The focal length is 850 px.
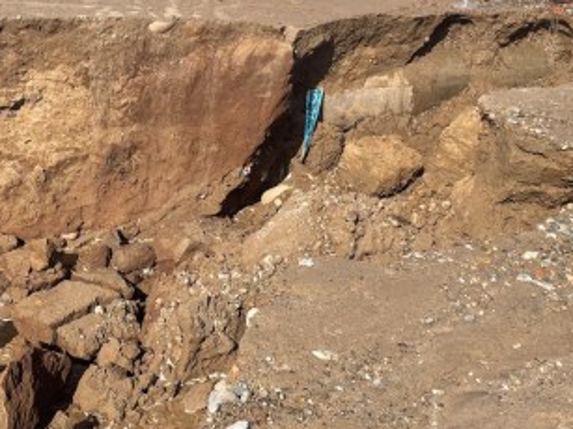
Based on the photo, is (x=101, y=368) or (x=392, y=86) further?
(x=392, y=86)

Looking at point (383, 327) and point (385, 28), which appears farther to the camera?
point (385, 28)

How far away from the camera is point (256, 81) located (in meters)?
6.53

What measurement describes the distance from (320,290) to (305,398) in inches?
39.3

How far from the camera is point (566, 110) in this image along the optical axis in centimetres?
601

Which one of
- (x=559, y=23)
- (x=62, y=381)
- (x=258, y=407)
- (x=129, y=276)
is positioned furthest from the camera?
(x=559, y=23)

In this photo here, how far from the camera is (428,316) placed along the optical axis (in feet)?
14.5

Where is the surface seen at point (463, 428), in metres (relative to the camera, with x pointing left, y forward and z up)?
(-0.70, 3.60, -0.85)

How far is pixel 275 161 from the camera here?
697 cm

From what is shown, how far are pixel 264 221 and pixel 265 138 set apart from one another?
2.14ft

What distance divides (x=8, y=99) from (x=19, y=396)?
2.66m

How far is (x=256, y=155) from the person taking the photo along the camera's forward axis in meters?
6.78

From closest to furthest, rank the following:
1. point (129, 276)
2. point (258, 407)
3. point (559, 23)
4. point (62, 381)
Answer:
point (258, 407) → point (62, 381) → point (129, 276) → point (559, 23)

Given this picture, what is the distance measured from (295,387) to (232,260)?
186 cm

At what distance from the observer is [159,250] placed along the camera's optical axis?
254 inches

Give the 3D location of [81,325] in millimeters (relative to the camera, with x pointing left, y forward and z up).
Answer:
(1342, 5513, -726)

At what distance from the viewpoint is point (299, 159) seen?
707 centimetres

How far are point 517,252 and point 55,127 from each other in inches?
139

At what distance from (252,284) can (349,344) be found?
44.1 inches

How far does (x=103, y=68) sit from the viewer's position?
6.30 meters

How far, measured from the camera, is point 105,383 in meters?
4.99

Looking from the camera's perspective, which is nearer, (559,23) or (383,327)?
(383,327)

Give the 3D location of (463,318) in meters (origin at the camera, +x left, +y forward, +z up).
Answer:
(-0.87, 4.37, -0.50)
